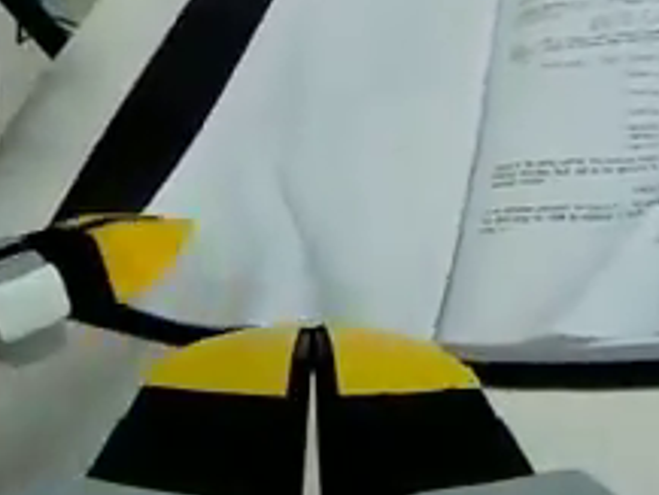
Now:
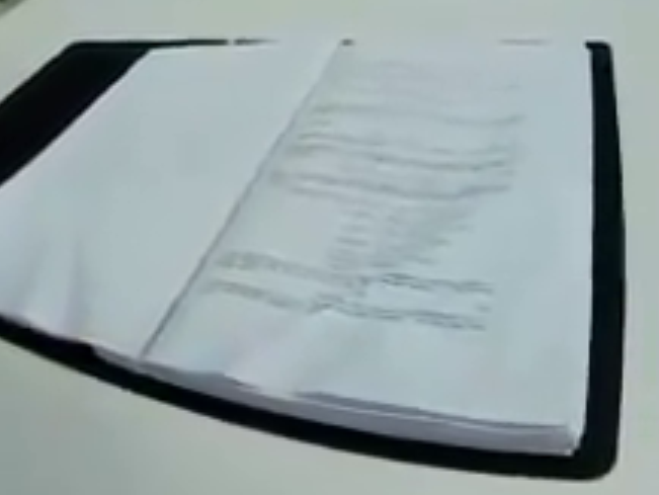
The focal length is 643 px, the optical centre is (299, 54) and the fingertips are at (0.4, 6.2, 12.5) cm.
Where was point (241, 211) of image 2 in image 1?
[492, 109]
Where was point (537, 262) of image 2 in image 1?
out of view
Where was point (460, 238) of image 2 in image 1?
out of view
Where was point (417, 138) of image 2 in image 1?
out of view
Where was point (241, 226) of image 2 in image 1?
[501, 128]
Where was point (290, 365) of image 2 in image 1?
[639, 295]
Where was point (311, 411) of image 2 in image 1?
out of view
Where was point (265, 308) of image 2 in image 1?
[576, 227]
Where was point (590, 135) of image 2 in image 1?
out of view
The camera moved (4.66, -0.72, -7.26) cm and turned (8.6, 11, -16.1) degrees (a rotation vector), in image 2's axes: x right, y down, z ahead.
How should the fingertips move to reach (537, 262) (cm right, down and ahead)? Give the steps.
In image 1: out of view, so can't triangulate
Estimated depth ≈ 25.7 cm
Right of the camera ≈ 10.4 cm
Down from the camera ≈ 9.1 cm
Offset = (right, down, depth) − fingertips = (10.4, 9.1, 25.7) − (0.4, 6.2, 12.5) = (10.0, 2.9, 13.2) cm
Would closing now pinch that exact spot? no
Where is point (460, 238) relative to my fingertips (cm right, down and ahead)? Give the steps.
In image 1: out of view, so can't triangulate
Estimated depth ≈ 28.3 cm
Right of the camera ≈ 7.5 cm
Down from the camera ≈ 8.5 cm
Offset = (right, down, depth) − fingertips = (7.5, 8.5, 28.3) − (0.4, 6.2, 12.5) = (7.1, 2.3, 15.8) cm
Would closing now pinch that exact spot? no
